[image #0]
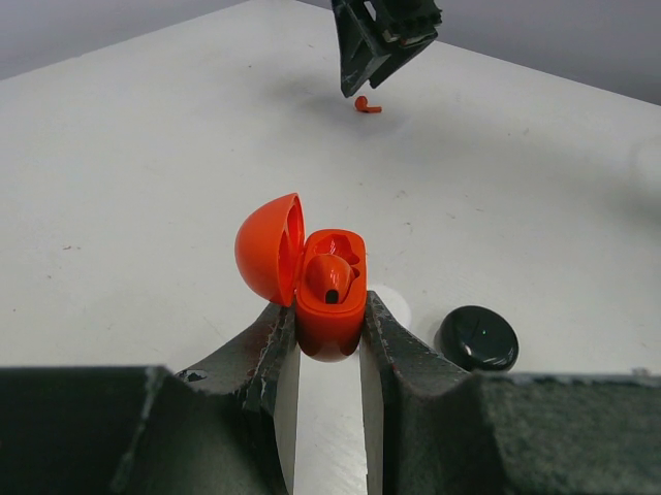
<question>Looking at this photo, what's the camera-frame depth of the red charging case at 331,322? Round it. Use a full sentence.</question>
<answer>The estimated depth of the red charging case at 331,322 from the camera is 11 centimeters.</answer>
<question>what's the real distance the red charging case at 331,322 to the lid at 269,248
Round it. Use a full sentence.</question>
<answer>In the real scene, the red charging case at 331,322 and the lid at 269,248 are separated by 3 centimeters, point to point.</answer>
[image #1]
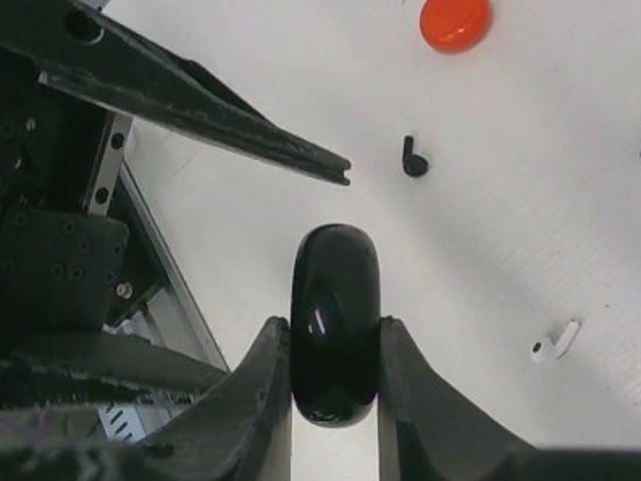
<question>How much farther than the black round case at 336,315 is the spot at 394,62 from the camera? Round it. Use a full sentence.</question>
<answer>Measured from the camera, the spot at 394,62 sits behind the black round case at 336,315 by 33 centimeters.</answer>
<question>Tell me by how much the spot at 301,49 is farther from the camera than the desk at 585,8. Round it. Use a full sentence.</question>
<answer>How much farther the spot at 301,49 is than the desk at 585,8 from the camera: 12 centimeters.</answer>
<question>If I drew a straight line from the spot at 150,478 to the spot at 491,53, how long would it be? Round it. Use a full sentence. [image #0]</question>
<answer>The actual distance between the spot at 150,478 and the spot at 491,53 is close to 76 centimeters.</answer>
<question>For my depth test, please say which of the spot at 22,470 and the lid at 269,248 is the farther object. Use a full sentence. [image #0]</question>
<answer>Looking at the spot at 22,470 and the lid at 269,248, the one further back is the lid at 269,248.</answer>
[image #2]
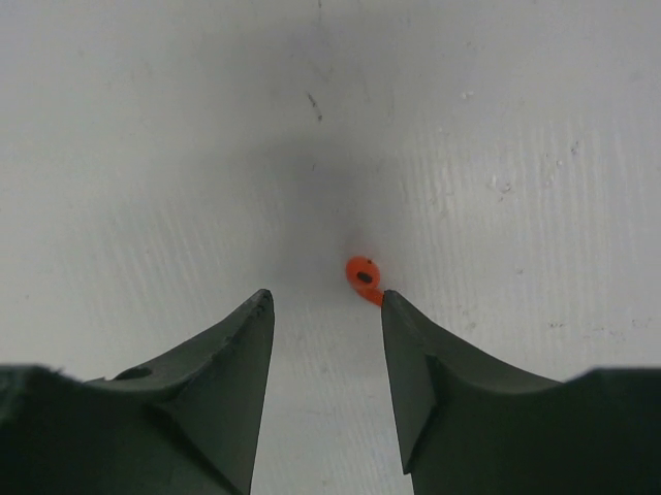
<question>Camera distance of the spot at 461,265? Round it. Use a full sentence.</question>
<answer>The spot at 461,265 appears at a camera distance of 17 centimeters.</answer>
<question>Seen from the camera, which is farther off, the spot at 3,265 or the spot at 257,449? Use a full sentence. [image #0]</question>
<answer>From the camera's viewpoint, the farther of the spot at 3,265 and the spot at 257,449 is the spot at 3,265.</answer>
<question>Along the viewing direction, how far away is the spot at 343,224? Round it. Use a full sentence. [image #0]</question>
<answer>The camera sees the spot at 343,224 at a depth of 34 centimeters.</answer>
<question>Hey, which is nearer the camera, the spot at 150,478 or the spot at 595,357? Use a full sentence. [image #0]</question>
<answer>For the spot at 150,478 versus the spot at 595,357, closer to the camera is the spot at 150,478.</answer>
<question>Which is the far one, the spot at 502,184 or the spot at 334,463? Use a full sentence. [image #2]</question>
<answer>Between the spot at 502,184 and the spot at 334,463, the greater distance from the camera belongs to the spot at 334,463.</answer>
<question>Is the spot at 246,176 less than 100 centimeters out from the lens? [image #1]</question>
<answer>Yes</answer>
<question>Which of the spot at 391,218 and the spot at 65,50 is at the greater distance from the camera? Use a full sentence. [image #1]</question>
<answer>Looking at the spot at 391,218 and the spot at 65,50, the one further back is the spot at 391,218.</answer>
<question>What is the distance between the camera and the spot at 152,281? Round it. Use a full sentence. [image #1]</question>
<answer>The camera is separated from the spot at 152,281 by 52 centimeters.</answer>
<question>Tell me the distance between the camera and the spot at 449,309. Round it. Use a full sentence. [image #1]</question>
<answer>The estimated depth of the spot at 449,309 from the camera is 39 centimeters.</answer>
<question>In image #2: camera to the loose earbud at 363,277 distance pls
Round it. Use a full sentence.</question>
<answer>The range from the camera to the loose earbud at 363,277 is 17 centimeters.</answer>
